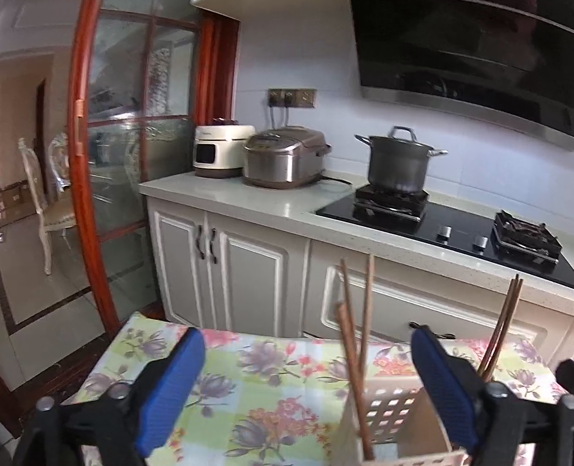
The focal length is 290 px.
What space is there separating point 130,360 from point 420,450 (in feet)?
1.376

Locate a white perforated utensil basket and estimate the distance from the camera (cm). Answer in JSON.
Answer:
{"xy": [398, 445], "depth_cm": 24.7}

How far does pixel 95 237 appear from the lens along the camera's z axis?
1.070 m

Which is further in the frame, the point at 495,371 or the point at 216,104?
the point at 216,104

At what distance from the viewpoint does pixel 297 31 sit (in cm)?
116.5

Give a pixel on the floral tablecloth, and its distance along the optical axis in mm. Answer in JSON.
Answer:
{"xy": [234, 397], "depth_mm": 347}

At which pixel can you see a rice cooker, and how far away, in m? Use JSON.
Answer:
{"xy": [286, 157], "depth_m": 0.996}

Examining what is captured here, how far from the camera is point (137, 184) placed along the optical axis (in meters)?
1.283

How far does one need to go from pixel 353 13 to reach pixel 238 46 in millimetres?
790

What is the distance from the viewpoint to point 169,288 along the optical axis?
4.104 ft

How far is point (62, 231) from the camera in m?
2.588

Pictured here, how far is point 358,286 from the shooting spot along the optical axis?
740 millimetres

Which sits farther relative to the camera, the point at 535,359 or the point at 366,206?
the point at 366,206

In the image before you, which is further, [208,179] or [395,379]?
[208,179]

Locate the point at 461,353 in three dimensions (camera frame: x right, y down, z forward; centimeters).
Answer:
(31.2, 21.3, 42.7)

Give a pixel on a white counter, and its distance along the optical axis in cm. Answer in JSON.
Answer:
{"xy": [262, 207], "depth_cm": 84.8}

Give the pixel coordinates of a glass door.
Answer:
(120, 169)

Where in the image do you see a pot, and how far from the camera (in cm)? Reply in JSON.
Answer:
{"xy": [398, 160], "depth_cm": 79.1}

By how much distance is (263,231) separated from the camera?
2.788ft

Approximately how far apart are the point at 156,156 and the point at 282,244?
92.1 cm

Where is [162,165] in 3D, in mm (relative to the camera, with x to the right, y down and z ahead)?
(-640, -351, 1392)

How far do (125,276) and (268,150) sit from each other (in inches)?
37.94

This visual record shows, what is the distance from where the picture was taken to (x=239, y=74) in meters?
1.403
